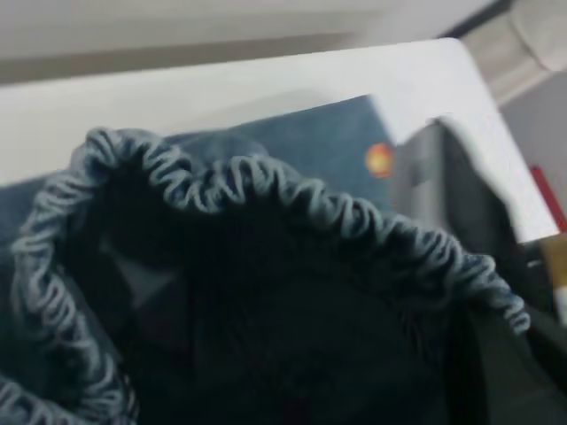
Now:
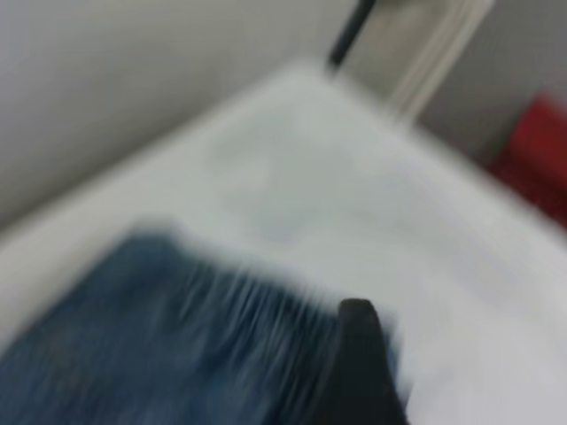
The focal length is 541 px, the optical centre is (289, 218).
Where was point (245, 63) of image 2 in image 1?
[391, 23]
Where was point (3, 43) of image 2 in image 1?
out of view
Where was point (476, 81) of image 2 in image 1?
hidden
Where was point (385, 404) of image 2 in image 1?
on the gripper
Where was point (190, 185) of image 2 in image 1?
[383, 86]
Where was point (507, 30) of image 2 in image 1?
[543, 99]
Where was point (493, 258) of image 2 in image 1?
[539, 236]
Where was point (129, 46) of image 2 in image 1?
out of view
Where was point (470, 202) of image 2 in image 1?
[533, 194]
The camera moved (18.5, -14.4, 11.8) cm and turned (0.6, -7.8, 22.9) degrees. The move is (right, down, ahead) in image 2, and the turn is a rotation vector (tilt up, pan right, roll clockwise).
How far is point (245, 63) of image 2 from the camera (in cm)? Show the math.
Match in image 1: (391, 23)
Lens distortion: small
With the camera's turn undone = (391, 23) rotated by (-0.6, 7.8, -22.9) degrees = (381, -15)
Disparity in x = 381 - 245 = 136 px
Pixels from centre = 381 - 289 = 92 px
Depth = (focal length × move right - pixels from centre × move ahead) / disparity = (541 × 18.5 - 92 × 11.8) / 136 = (10008.5 - 1085.6) / 136 = 8922.9 / 136 = 65.6 cm
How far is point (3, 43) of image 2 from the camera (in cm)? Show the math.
Match in image 1: out of view, so can't triangulate
Estimated depth ≈ 35.3 cm
